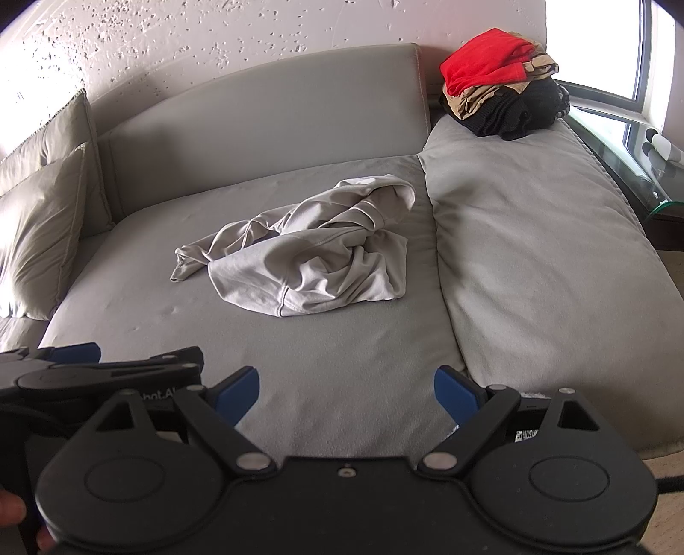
distance camera to point x=317, y=499 (m) = 0.048
point x=196, y=65 minus point x=123, y=342 depth (m) = 0.229
Euclidean distance point x=196, y=65 to point x=425, y=290 (m) = 0.810
point x=571, y=268-point x=425, y=290 closer to camera = point x=571, y=268
point x=123, y=342 / point x=347, y=118 distance (m) = 0.580
point x=347, y=118 z-depth (m) = 0.588
